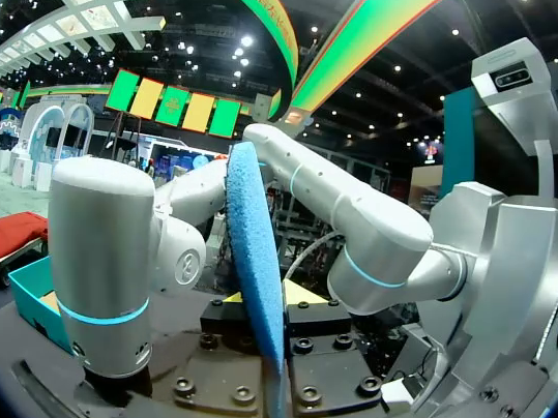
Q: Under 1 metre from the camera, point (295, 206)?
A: No.
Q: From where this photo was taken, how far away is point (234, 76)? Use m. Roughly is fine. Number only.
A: 6.1
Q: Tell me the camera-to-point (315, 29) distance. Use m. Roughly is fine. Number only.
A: 3.8
